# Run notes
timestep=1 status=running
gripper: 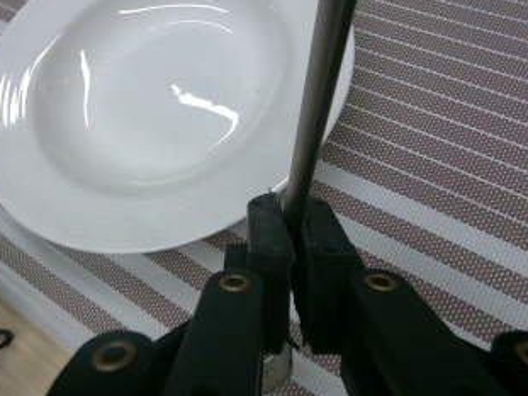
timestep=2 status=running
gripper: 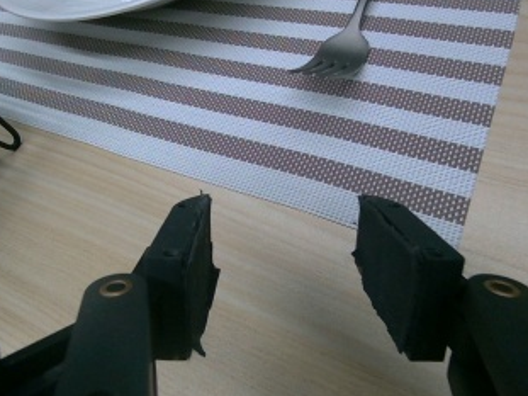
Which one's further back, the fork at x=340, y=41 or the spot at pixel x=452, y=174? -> the fork at x=340, y=41
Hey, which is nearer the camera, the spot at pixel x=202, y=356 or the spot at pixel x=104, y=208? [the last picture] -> the spot at pixel x=202, y=356
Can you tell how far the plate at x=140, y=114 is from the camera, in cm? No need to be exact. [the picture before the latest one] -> 22 cm
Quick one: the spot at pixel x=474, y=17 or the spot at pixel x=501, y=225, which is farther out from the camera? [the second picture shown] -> the spot at pixel x=474, y=17
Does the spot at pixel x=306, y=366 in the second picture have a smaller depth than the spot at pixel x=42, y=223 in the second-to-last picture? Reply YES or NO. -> YES
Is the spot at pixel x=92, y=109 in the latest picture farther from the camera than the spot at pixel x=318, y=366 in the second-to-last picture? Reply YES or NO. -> YES
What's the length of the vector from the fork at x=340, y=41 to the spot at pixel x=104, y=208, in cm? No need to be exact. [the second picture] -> 14 cm
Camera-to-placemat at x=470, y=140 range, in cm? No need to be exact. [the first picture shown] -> 19 cm
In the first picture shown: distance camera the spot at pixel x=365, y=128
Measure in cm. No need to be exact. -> 20 cm
